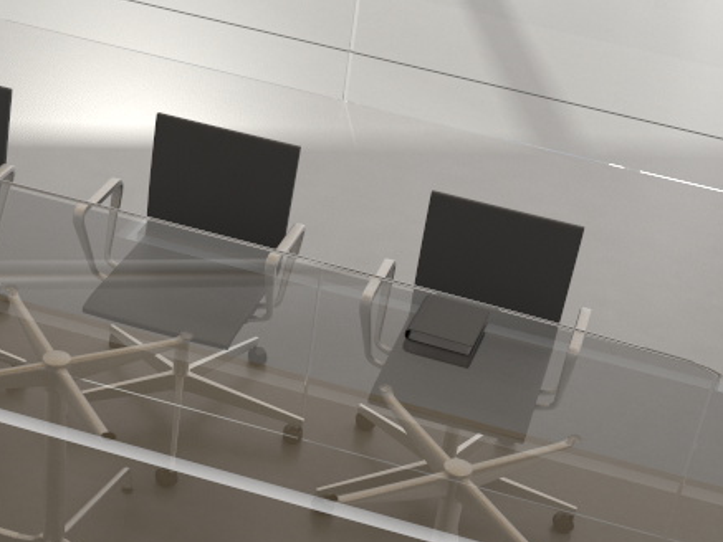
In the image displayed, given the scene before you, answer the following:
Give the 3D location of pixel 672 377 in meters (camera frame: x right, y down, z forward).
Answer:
(0.73, 0.25, 3.44)

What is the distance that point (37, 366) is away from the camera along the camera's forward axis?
10.3ft

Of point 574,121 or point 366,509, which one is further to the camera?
point 574,121

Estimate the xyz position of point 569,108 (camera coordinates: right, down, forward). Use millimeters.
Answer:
(875, -678, 6226)

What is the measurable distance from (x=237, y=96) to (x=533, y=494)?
12.2ft

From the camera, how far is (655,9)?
5949 mm

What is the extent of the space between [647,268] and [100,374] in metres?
2.87

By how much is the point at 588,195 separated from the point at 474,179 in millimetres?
469

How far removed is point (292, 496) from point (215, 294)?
2.53 feet

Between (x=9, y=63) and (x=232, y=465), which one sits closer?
(x=232, y=465)

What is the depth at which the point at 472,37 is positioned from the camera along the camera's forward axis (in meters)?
6.21

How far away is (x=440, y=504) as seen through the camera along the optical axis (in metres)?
2.90

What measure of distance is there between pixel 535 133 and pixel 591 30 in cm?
51

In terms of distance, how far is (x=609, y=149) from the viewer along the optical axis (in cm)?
626

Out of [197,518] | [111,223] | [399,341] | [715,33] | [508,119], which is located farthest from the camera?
[508,119]

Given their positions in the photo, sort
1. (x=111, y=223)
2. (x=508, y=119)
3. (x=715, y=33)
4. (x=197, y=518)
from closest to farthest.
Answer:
(x=197, y=518)
(x=111, y=223)
(x=715, y=33)
(x=508, y=119)

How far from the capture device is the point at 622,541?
287 cm

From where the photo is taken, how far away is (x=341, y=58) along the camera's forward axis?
641cm

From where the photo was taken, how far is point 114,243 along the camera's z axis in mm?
3648

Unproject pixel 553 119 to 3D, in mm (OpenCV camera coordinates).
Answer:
(812, -635, 6271)

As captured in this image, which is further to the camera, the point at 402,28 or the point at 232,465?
the point at 402,28

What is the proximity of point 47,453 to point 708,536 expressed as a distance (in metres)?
1.34

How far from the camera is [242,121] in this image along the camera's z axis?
6.17 metres
